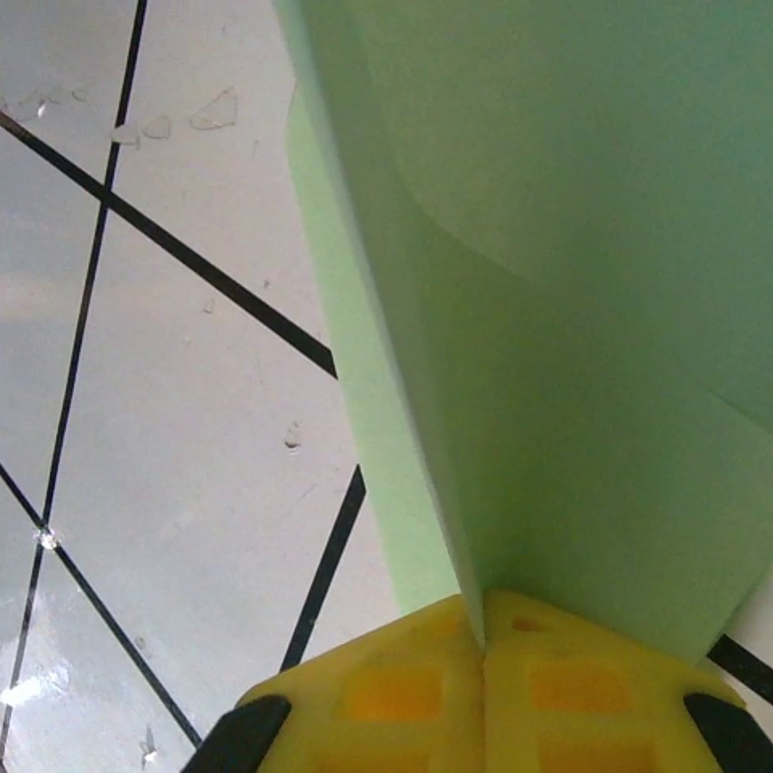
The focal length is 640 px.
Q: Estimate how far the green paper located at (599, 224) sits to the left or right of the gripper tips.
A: I'd say 1.5 centimetres to the right.
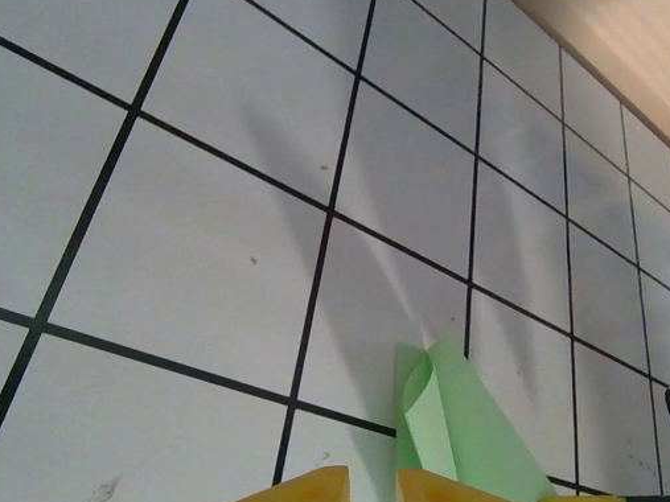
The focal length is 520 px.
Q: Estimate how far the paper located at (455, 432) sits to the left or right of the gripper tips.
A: I'd say 4.5 centimetres to the right.
